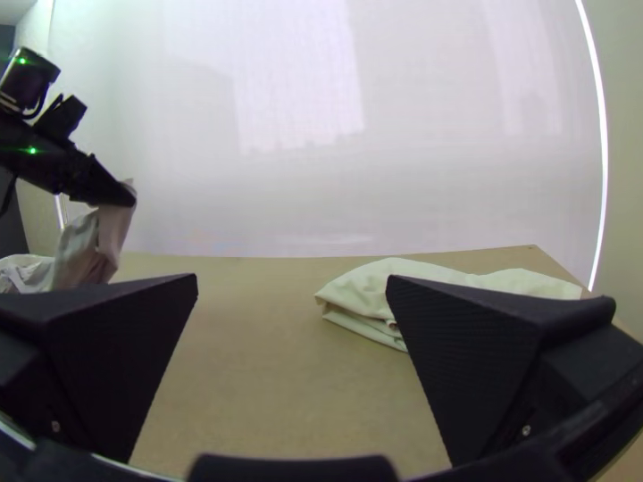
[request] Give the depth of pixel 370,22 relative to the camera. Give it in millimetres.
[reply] Approximately 538 mm
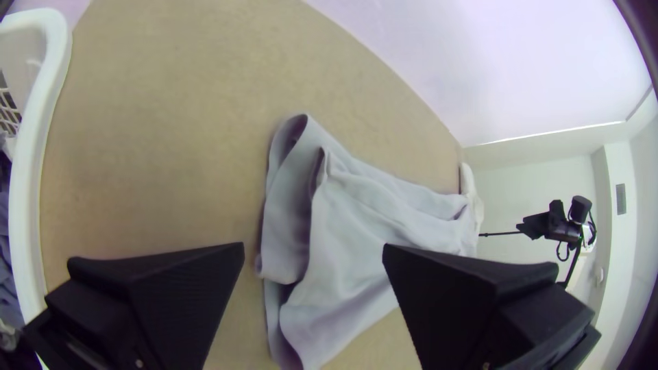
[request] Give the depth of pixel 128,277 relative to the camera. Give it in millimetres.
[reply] Approximately 40 mm
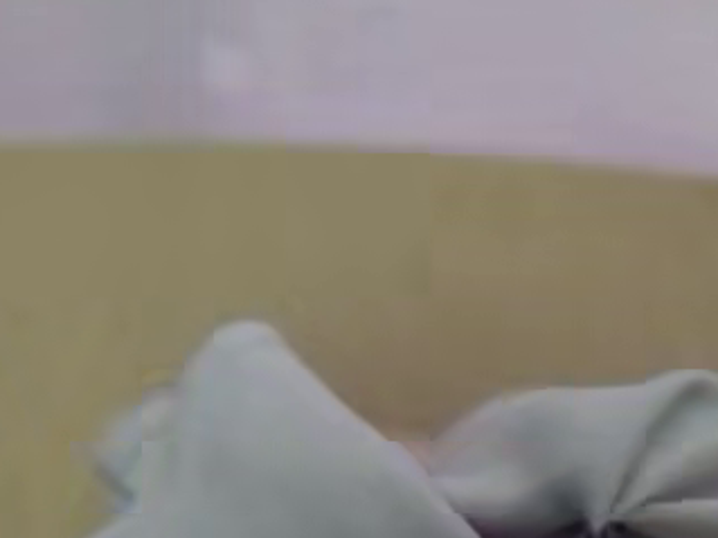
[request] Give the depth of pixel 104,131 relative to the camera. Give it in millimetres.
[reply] Approximately 584 mm
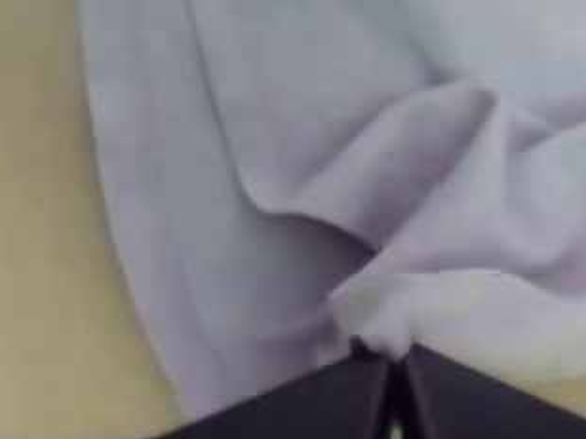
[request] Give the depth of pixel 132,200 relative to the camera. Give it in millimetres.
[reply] Approximately 182 mm
